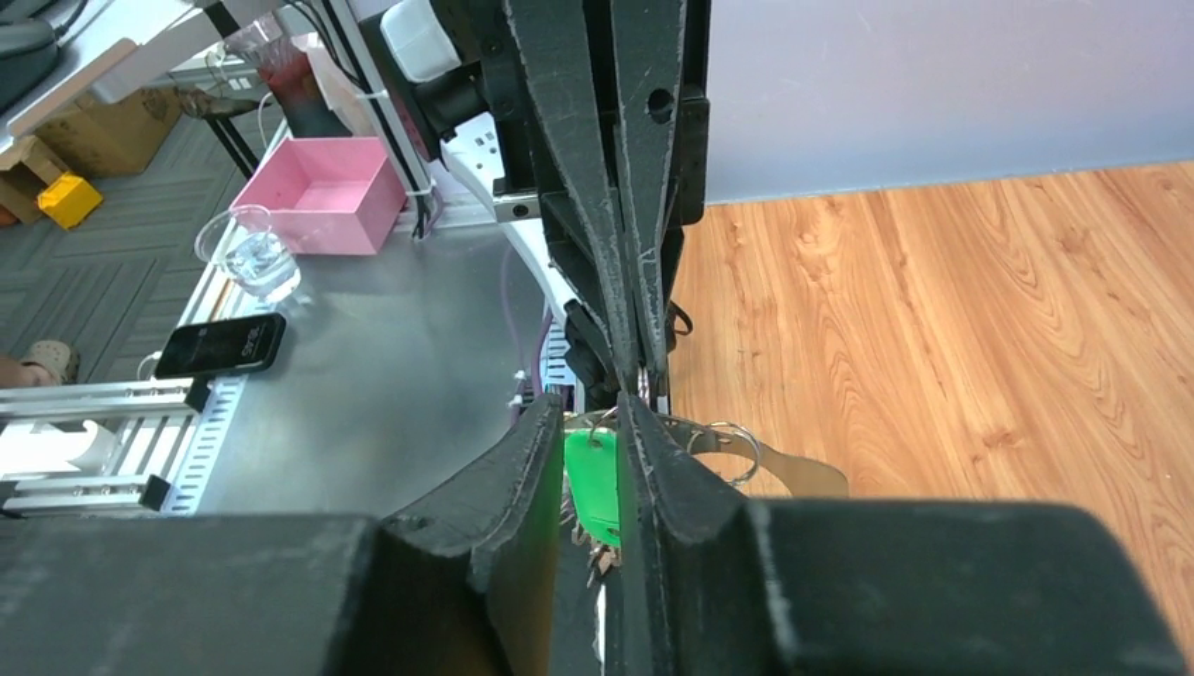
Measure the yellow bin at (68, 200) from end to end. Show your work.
True size: about 18.0 cm
Edge pixels: (50, 217), (86, 182)
Size in pixels = sqrt((86 - 50)^2 + (217 - 182)^2) = 50 px
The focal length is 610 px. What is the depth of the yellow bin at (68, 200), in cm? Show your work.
Distance from the camera = focal length * true size / size in pixels = 610 * 18.0 / 50 = 219.6 cm
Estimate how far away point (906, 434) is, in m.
0.534
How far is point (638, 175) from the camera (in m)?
0.170
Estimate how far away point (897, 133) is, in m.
0.699
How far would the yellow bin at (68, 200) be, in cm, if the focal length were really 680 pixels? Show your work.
Distance from the camera = focal length * true size / size in pixels = 680 * 18.0 / 50 = 244.8 cm
